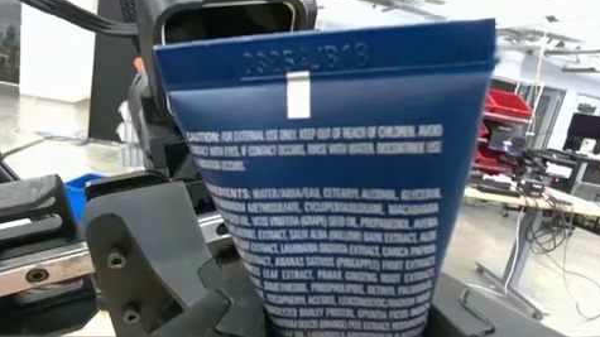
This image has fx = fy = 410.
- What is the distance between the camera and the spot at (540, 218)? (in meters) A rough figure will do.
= 2.8
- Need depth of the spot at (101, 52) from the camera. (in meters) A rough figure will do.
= 3.6
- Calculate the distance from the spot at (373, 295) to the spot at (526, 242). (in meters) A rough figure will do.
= 3.2
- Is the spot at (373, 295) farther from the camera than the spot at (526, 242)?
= No
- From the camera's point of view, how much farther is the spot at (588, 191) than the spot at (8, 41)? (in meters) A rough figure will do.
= 0.8
